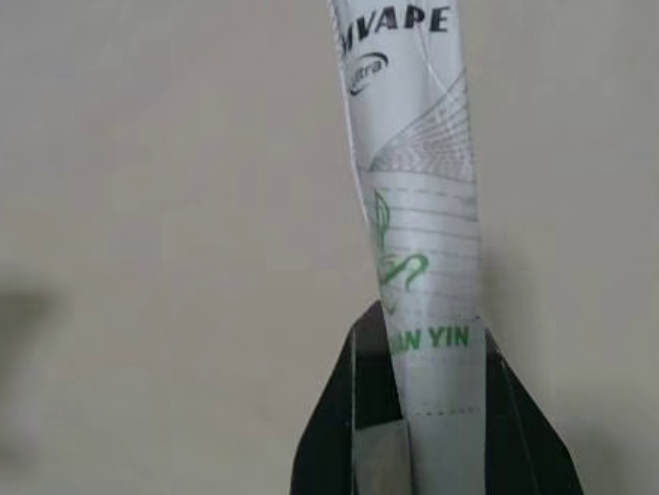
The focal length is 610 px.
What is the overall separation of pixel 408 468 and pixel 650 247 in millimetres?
250

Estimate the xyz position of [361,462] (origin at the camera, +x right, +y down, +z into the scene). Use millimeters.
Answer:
(4, 23, 67)

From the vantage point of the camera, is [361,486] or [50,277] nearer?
[361,486]

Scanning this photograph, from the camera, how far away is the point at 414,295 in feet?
0.23

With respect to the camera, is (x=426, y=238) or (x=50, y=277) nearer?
(x=426, y=238)

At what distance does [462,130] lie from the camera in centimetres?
7.4

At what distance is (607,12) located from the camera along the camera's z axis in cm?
35.7

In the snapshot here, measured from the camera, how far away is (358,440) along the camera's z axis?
0.07 m

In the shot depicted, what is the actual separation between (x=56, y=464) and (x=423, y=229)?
32.3cm

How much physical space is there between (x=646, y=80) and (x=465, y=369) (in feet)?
1.04

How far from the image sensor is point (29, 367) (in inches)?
14.25

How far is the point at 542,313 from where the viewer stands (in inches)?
10.87

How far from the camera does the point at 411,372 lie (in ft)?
0.23

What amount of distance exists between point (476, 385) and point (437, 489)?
0.040 ft

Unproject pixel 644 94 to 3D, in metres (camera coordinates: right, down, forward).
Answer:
(0.169, -0.082, 0.317)

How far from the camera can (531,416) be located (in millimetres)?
68

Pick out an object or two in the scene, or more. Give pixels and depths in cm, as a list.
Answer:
- flattened white packet (408, 143): 7.1 cm
